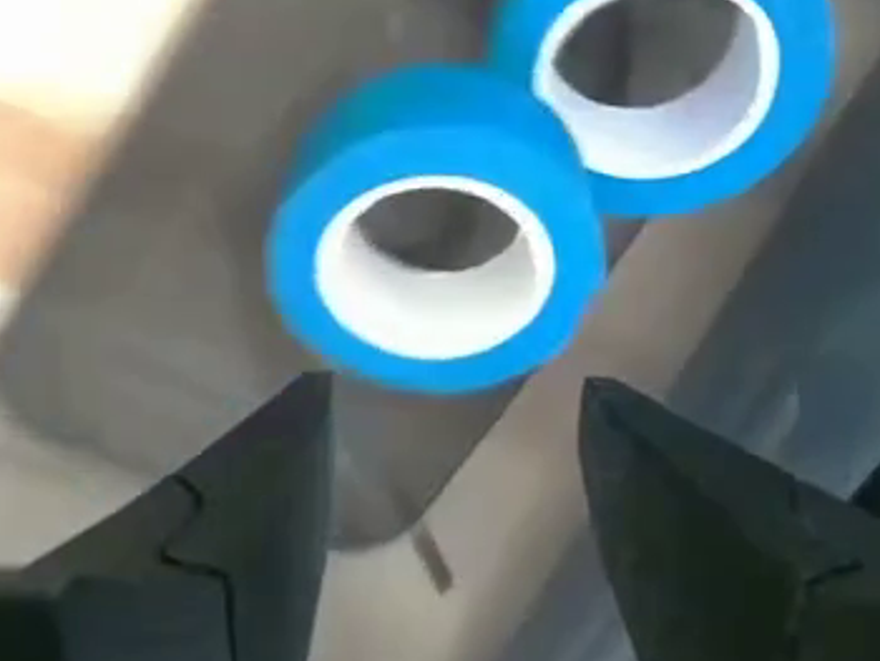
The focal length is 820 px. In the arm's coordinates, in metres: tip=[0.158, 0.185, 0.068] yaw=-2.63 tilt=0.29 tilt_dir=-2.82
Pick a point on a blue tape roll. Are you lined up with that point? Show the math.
Blue tape roll: pixel (436, 330)
Spot straight below the gripper: (326, 206)
Offset right in the image ≈ 0.012 m
Offset up in the image ≈ -0.011 m
Image right, in the arm's axes = (cos(yaw), sin(yaw)) = (cos(-2.63), sin(-2.63)) = (-0.872, -0.490)
Image up, in the arm's axes = (-sin(yaw), cos(yaw)) = (0.490, -0.872)
Move = offset right · image right + offset up · image up = 0.012 · (-0.872, -0.490) + (-0.011) · (0.490, -0.872) = (-0.016, 0.004) m
Target = tip + move = (0.158, 0.185) + (-0.016, 0.004) = (0.142, 0.189) m
Distance to move = √((-0.016)² + 0.004²) = 0.016 m
Lined up (within 0.02 m)? 0.016 < 0.02, so yes
